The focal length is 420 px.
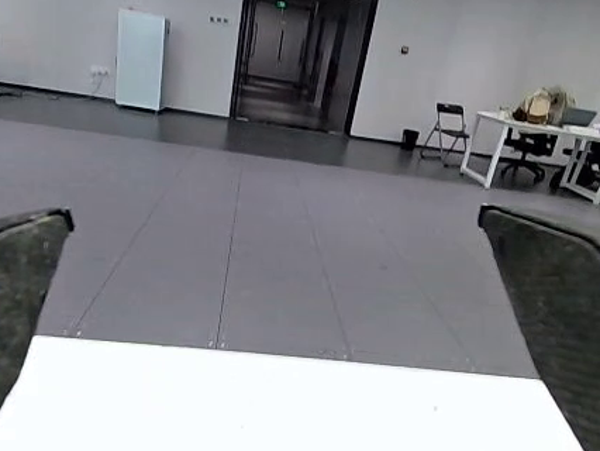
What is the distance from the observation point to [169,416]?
0.362 metres

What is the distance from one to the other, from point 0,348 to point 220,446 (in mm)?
310

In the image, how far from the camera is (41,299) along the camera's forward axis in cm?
8.7

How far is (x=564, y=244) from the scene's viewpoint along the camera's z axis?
7.2 cm

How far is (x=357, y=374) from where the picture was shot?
44.5 centimetres

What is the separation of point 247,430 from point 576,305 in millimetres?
345

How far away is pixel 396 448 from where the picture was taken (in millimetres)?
374

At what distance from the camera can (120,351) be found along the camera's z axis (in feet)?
1.357

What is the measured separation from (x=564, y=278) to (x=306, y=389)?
0.374 metres

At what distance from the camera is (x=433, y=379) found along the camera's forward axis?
459 mm

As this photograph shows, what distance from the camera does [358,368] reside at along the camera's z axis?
454 millimetres

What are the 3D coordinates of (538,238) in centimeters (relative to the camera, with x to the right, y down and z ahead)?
(4.4, 0.2, 7.8)

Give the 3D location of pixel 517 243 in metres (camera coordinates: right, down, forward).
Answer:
(0.043, 0.003, 0.086)

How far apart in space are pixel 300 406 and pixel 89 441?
172 mm

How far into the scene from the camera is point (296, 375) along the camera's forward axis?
0.429 metres

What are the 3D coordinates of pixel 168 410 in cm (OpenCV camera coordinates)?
(-11.1, 15.5, 36.7)
